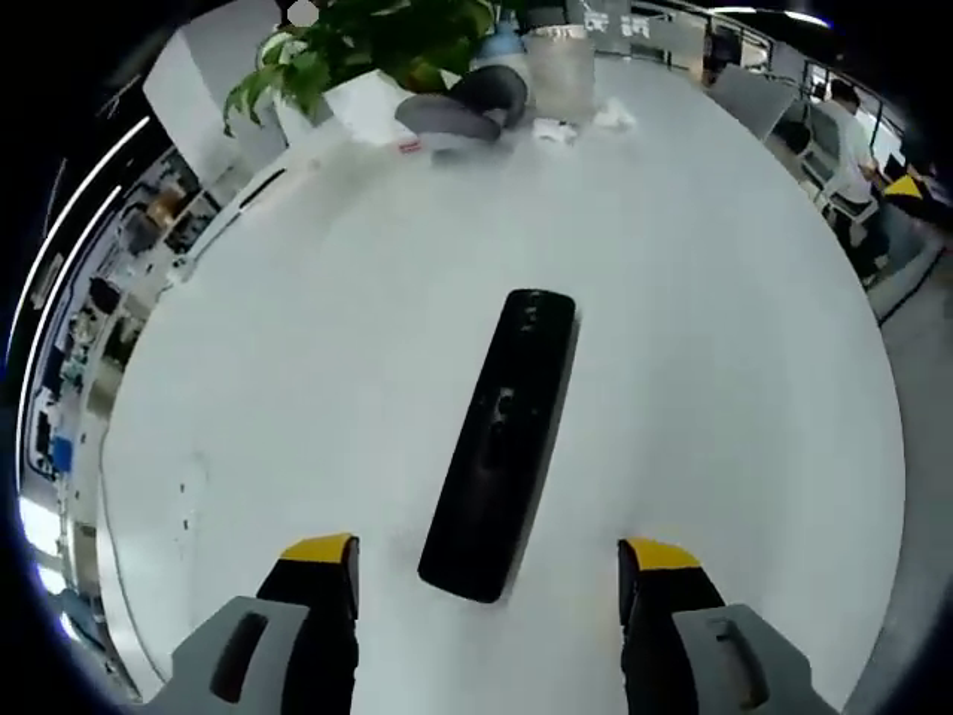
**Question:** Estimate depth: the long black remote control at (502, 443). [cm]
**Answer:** 13.3 cm

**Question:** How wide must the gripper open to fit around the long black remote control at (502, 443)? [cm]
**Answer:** 4.1 cm

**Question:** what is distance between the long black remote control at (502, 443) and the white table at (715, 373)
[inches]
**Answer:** 4.7 in

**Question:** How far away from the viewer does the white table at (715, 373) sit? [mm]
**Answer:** 139 mm

